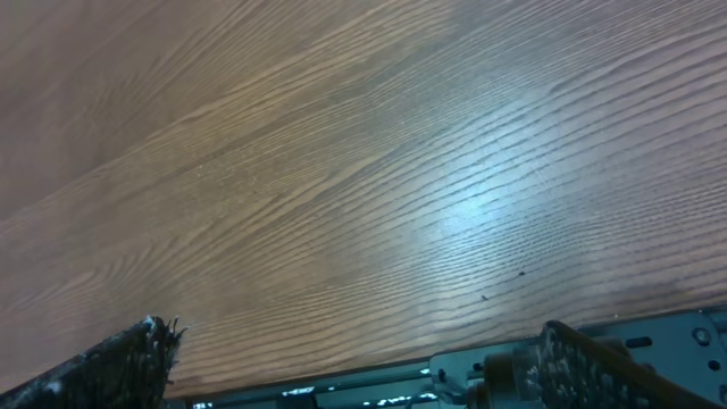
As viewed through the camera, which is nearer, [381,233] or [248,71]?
[381,233]

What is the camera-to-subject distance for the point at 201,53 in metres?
0.522

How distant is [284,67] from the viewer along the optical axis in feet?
1.491

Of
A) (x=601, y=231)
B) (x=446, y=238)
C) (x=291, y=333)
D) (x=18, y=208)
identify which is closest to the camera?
(x=601, y=231)

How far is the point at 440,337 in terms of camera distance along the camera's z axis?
13.42 inches

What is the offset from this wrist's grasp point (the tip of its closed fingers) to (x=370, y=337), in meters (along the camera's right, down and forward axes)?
(0.011, 0.101, 0.274)

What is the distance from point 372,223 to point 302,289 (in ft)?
0.359

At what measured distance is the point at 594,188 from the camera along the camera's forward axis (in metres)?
0.302

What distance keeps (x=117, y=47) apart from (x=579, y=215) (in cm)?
71.9

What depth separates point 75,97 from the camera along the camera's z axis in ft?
2.133

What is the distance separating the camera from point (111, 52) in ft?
2.028

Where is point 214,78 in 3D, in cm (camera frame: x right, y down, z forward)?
(-20.1, -17.0, 50.5)

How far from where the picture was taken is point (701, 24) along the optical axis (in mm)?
284

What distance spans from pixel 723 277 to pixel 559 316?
0.111 metres

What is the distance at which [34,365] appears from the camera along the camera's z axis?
0.607 meters

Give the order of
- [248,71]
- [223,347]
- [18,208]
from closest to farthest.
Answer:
[223,347], [248,71], [18,208]

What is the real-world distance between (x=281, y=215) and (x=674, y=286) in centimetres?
36.7

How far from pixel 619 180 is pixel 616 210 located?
0.025 m

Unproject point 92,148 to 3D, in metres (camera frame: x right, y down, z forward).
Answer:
(-0.447, -0.091, 0.610)

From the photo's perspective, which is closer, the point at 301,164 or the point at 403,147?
the point at 403,147

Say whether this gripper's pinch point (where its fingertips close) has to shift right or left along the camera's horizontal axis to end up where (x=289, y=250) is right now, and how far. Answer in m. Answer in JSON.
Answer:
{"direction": "left", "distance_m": 0.081}

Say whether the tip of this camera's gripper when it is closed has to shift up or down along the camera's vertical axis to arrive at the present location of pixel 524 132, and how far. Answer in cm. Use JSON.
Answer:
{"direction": "up", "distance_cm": 9.8}

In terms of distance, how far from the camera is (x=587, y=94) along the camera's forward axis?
1.021ft

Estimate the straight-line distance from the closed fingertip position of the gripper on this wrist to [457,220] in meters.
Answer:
0.268

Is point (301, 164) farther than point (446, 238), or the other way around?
point (301, 164)

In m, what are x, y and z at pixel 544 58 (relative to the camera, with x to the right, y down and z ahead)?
(0.166, -0.130, 0.329)

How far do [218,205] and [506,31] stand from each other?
15.07 inches
